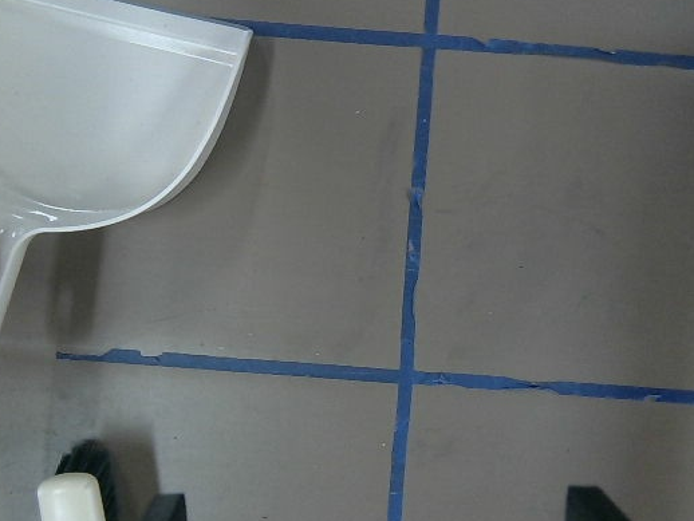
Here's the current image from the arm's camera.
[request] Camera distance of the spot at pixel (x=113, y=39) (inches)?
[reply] ~17.1 in
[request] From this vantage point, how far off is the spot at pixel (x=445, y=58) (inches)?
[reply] ~17.6 in
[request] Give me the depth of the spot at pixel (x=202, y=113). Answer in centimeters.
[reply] ~43.6 cm
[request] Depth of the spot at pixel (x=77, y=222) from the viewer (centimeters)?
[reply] ~40.5 cm
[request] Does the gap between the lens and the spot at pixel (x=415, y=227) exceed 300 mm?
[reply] yes
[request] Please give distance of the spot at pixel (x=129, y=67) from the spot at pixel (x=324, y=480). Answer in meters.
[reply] ~0.323 m
